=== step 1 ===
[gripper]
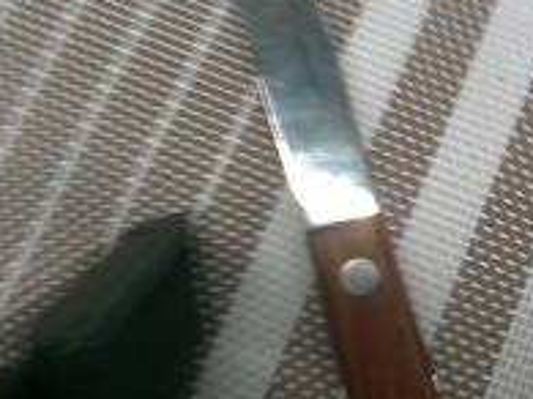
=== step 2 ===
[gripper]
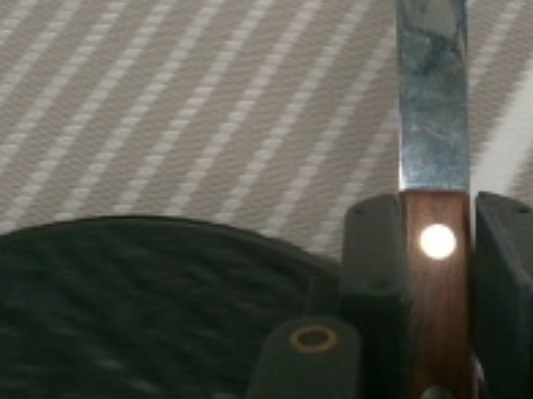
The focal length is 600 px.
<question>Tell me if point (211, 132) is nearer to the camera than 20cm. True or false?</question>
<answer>true</answer>
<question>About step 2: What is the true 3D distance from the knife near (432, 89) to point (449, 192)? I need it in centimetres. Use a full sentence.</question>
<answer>The knife near (432, 89) and point (449, 192) sit about 1.8cm from each other.</answer>
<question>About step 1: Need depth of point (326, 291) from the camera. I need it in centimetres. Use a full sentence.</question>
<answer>Point (326, 291) has a depth from the camera of 9.3cm.</answer>
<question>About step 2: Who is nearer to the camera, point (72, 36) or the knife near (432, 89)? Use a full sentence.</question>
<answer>From the camera's viewpoint, the closer of point (72, 36) and the knife near (432, 89) is the knife near (432, 89).</answer>
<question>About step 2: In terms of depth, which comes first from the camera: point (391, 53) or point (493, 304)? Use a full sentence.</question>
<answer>When point (391, 53) and point (493, 304) are compared by distance to the camera, the closer is point (493, 304).</answer>
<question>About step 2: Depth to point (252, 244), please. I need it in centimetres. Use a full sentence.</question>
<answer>Point (252, 244) sits 13.2cm from the camera.</answer>
